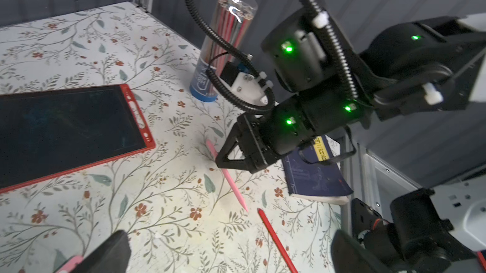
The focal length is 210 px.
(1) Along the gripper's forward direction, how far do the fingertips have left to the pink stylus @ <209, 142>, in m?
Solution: 0.275
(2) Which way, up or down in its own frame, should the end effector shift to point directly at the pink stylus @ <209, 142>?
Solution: down
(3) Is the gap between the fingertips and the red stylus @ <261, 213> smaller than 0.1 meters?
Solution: Nope.
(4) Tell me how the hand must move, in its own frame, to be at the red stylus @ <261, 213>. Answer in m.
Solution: 0.053 right, 0.194 down, 0.181 forward
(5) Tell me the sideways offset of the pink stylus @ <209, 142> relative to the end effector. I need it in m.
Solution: 0.037 left
